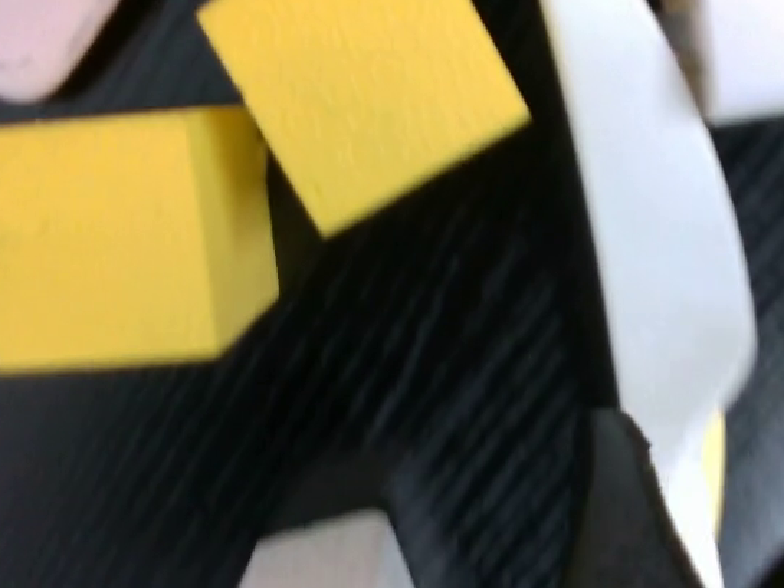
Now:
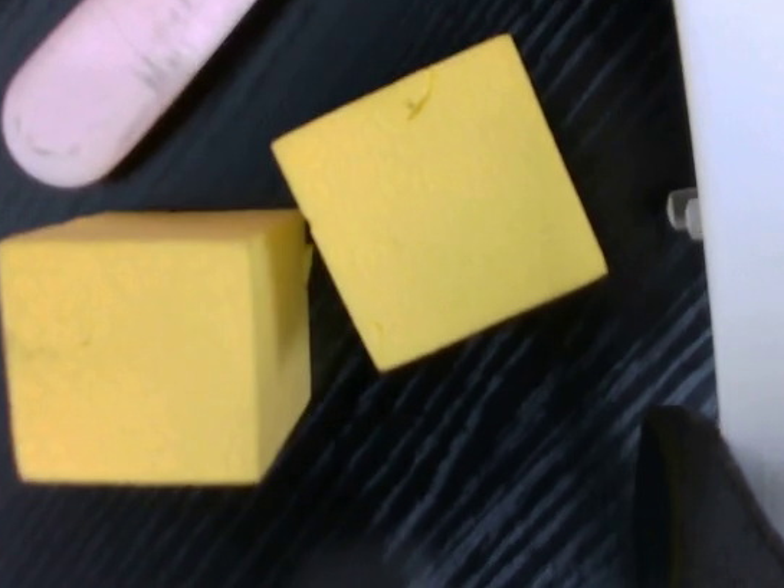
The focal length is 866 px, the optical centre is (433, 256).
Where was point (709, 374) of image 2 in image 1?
hidden
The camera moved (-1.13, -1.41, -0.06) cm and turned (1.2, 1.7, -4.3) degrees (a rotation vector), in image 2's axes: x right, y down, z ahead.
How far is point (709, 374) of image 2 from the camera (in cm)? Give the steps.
Same point in image 1: hidden, so can't triangulate
Depth ≈ 15.5 cm
